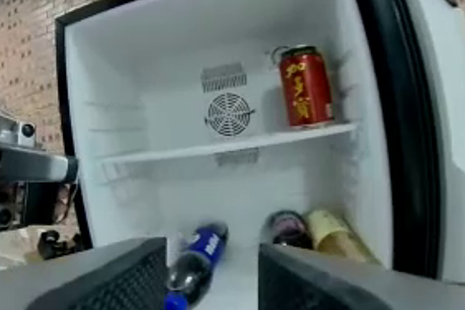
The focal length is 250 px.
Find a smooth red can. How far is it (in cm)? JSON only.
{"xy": [305, 88], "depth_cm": 33.5}
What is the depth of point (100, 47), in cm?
40.1
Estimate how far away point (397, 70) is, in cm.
21.5
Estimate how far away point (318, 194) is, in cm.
44.5
